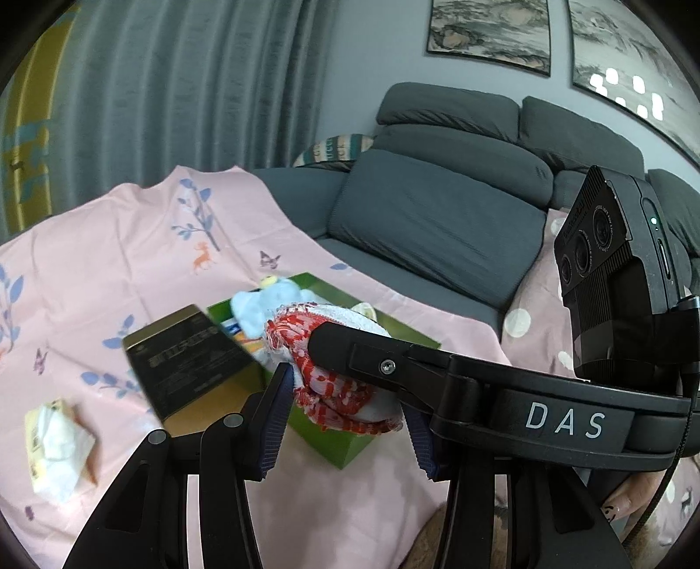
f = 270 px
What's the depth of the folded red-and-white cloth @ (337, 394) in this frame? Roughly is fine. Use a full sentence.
The camera is separated from the folded red-and-white cloth @ (337, 394) by 11 centimeters.

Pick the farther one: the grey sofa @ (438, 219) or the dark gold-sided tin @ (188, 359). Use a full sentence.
Comparing the grey sofa @ (438, 219) with the dark gold-sided tin @ (188, 359), the object at greater depth is the grey sofa.

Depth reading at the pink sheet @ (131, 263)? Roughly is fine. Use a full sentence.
Looking through the camera, the pink sheet @ (131, 263) is about 47 centimeters away.

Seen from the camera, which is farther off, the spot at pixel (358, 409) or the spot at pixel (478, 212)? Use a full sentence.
Of the spot at pixel (358, 409) and the spot at pixel (478, 212), the one sitting further away is the spot at pixel (478, 212).

